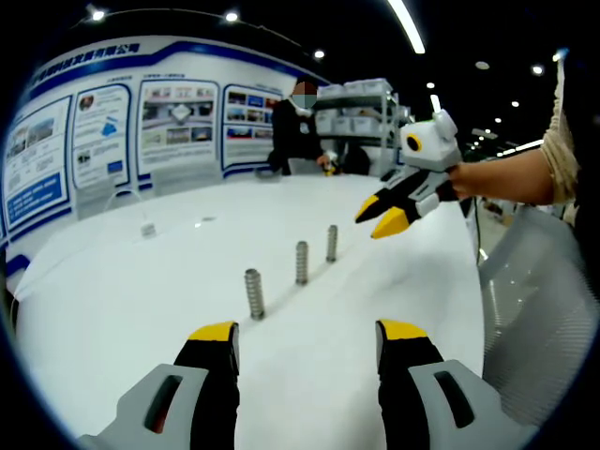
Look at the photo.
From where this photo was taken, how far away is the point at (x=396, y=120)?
~2.149 metres.
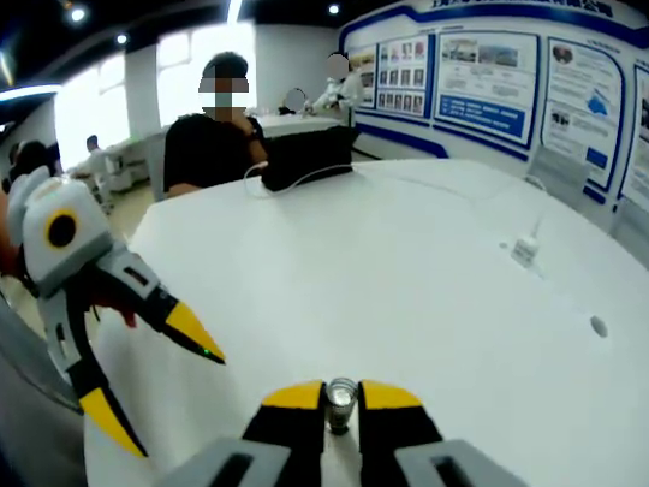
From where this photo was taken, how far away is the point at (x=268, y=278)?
~0.285 metres.
